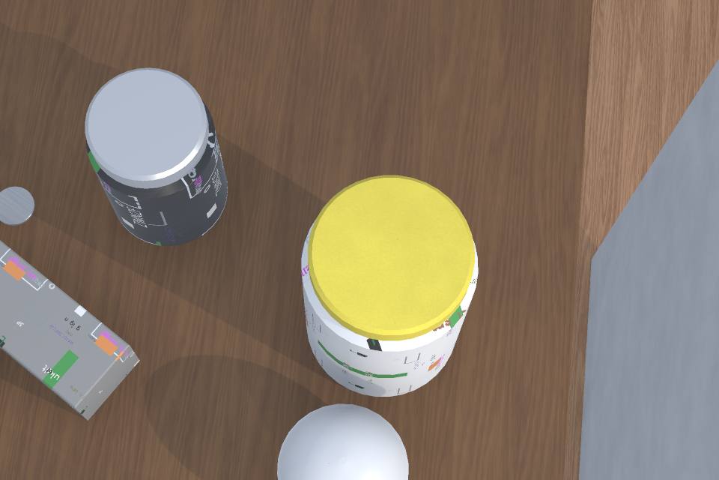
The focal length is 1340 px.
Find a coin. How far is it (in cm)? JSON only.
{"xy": [16, 205], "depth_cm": 75.1}
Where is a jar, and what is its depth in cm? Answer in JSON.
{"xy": [387, 283], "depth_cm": 60.1}
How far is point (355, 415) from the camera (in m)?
0.664
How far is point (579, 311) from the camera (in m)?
1.716
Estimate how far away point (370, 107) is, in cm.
77.4
